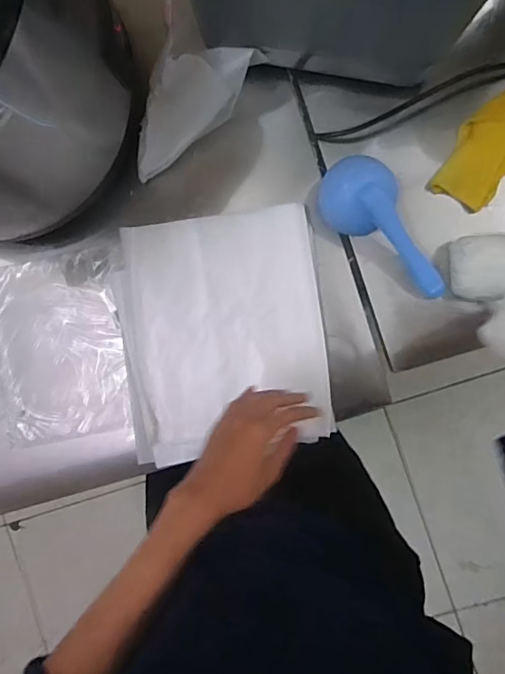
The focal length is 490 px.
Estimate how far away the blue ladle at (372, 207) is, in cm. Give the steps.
Endpoints: (317, 195), (446, 289)
Actual span ~ 19.5 cm
Span in pixels = sqrt((446 - 317)**2 + (289 - 195)**2) = 160 px
Distance from the camera = focal length * actual span / span in pixels = 490 * 19.5 / 160 = 59.7 cm
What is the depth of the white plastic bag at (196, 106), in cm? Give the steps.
Endpoints: (253, 50), (141, 181)
Actual span ~ 22.2 cm
Span in pixels = sqrt((253 - 141)**2 + (181 - 50)**2) = 172 px
Distance from the camera = focal length * actual span / span in pixels = 490 * 22.2 / 172 = 63.2 cm
